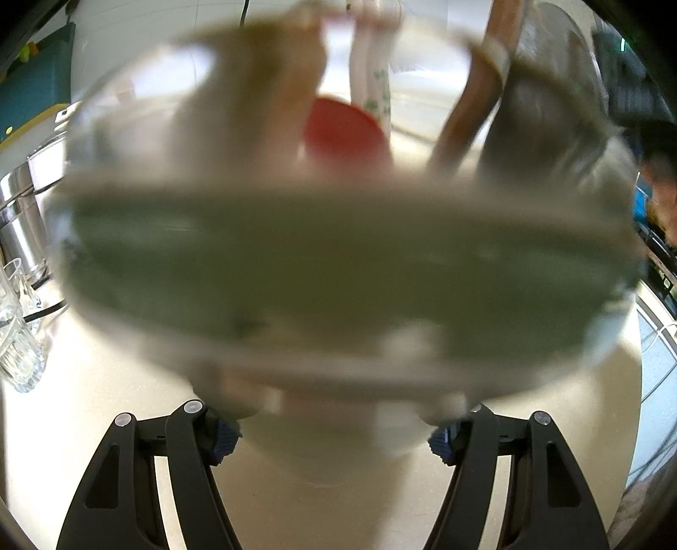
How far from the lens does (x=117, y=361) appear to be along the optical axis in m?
0.150

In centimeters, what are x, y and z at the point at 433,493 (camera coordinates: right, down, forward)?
(5.8, 11.8, 10.4)

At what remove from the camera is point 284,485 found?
0.110m

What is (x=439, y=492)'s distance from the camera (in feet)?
0.341

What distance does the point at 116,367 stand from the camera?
14.5cm

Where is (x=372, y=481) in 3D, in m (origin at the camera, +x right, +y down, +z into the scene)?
(0.023, 0.108, 0.113)

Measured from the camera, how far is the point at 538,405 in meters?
0.141

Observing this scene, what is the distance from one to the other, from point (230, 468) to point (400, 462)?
0.097 metres

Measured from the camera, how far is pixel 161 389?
14.3 cm

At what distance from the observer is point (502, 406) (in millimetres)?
145

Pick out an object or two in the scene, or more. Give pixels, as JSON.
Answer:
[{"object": "red spoon", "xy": [345, 135]}, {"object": "cream countertop", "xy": [105, 401]}, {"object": "clear glass jar", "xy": [338, 270]}, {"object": "brown handle", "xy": [470, 114]}]

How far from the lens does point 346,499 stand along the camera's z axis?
4.12 inches
